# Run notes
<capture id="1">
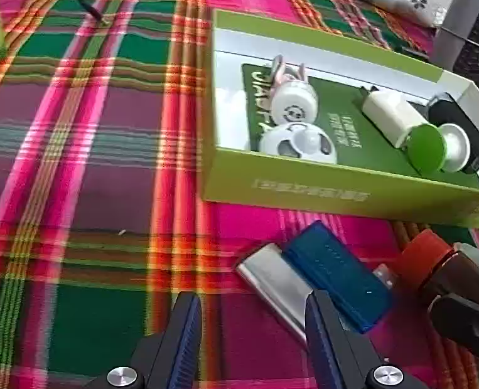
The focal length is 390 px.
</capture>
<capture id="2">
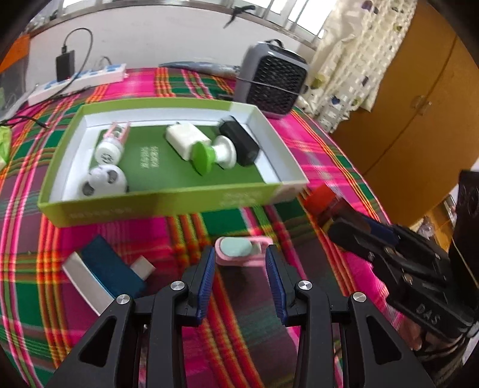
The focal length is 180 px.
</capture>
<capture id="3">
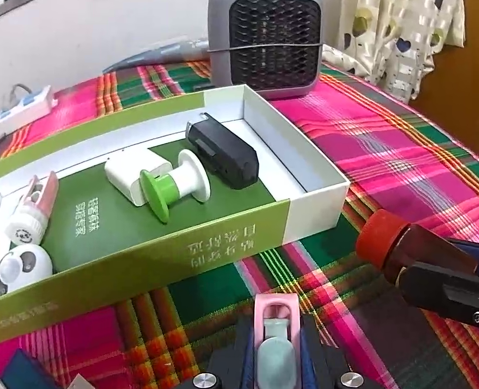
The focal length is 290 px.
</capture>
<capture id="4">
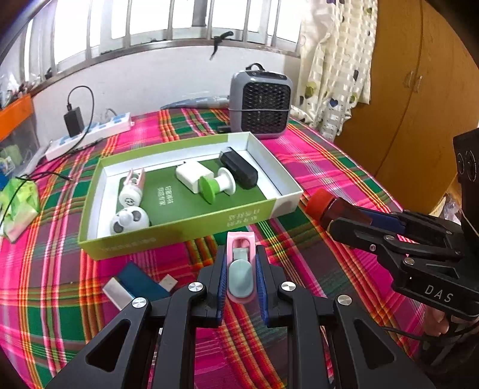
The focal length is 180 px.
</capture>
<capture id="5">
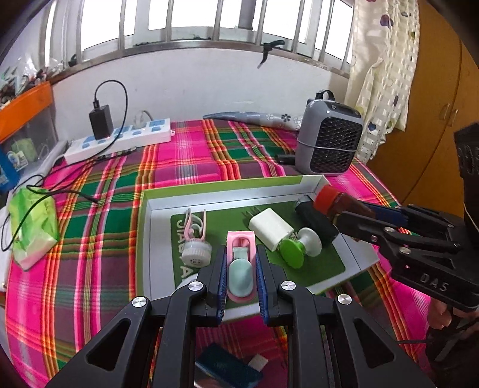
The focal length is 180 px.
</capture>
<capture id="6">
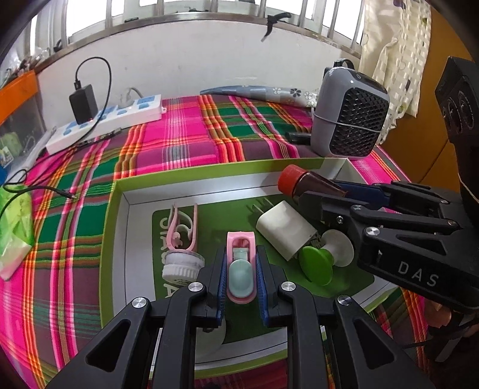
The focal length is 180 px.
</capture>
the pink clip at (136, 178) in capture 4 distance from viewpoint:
21.5 centimetres.
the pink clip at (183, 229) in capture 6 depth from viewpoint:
13.5 centimetres.
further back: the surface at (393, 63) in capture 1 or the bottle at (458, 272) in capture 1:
The surface at (393, 63) in capture 1.
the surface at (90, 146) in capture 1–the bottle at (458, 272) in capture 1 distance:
18.8 centimetres.
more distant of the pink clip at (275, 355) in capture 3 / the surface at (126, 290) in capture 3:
The surface at (126, 290) in capture 3.
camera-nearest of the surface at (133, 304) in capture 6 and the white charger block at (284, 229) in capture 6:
The surface at (133, 304) in capture 6.
